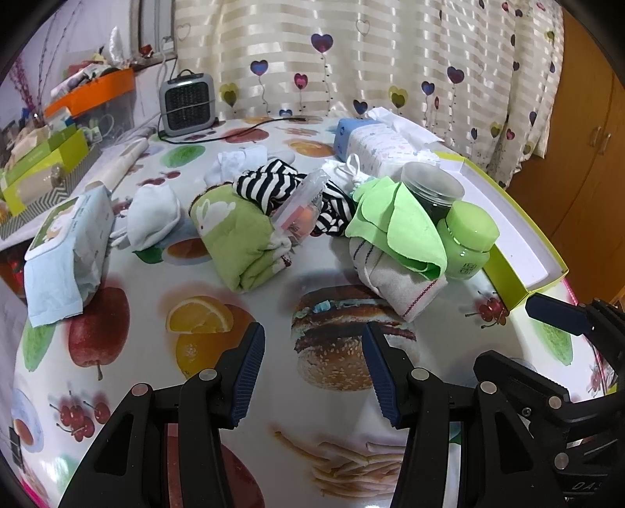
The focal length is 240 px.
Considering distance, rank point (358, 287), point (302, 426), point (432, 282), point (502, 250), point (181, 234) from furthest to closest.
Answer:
1. point (502, 250)
2. point (181, 234)
3. point (358, 287)
4. point (432, 282)
5. point (302, 426)

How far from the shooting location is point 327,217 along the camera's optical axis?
0.214 metres

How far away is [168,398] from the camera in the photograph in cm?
6.5

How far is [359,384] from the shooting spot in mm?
141

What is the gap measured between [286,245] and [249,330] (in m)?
0.080

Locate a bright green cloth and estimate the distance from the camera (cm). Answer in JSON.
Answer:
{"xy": [395, 227], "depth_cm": 14.7}

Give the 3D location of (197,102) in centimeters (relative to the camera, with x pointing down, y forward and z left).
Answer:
(-33.5, 37.0, 23.6)

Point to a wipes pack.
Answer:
(66, 250)

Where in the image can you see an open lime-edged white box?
(520,254)

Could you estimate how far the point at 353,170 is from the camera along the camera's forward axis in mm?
231

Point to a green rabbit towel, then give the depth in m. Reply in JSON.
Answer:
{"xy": [234, 238], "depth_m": 0.173}

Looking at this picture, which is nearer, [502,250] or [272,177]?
[272,177]

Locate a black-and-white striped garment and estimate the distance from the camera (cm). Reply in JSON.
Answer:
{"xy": [270, 184], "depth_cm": 18.7}

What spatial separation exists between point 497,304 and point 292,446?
0.724ft

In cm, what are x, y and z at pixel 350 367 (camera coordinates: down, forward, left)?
(6.7, 14.8, -2.5)

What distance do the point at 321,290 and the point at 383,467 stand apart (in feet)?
0.448

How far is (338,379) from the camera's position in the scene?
0.467 feet

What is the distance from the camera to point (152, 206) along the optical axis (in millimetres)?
186

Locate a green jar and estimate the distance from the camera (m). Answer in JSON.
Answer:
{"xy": [469, 238], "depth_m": 0.165}

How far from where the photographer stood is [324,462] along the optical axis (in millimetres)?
106

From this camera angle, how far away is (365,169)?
0.857 ft

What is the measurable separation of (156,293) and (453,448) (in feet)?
0.836

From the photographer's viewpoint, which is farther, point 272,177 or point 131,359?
point 272,177
